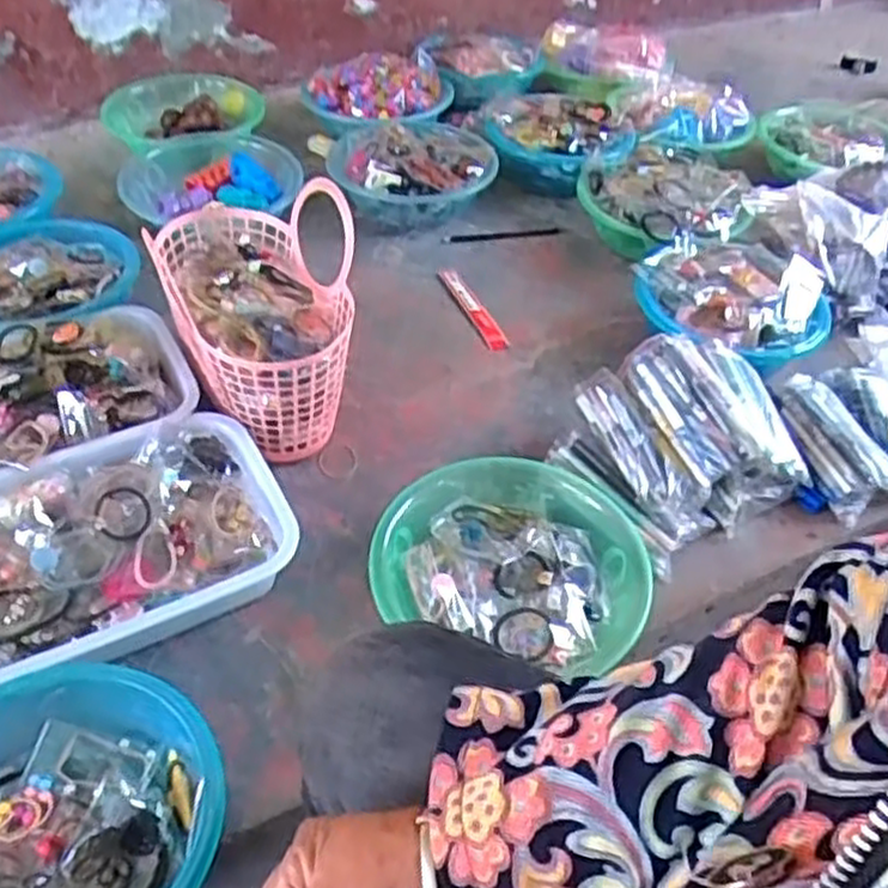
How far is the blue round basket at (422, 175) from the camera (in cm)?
126.7
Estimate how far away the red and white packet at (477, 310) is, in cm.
109.9
